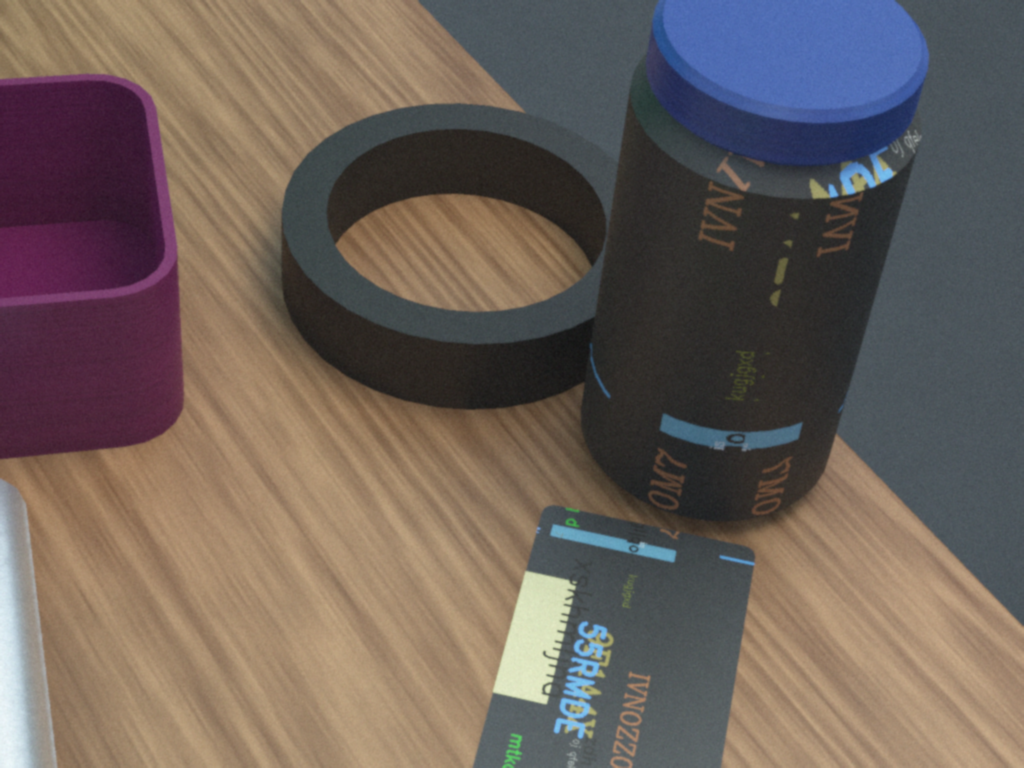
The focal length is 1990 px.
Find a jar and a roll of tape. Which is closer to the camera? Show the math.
Jar: at (747, 245), depth ≈ 43.0 cm
Roll of tape: at (430, 337), depth ≈ 50.4 cm
Depths: 43.0 < 50.4
Closer to the camera: jar
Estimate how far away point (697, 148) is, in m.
0.424
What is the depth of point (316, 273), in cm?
51.8
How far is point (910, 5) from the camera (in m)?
1.835
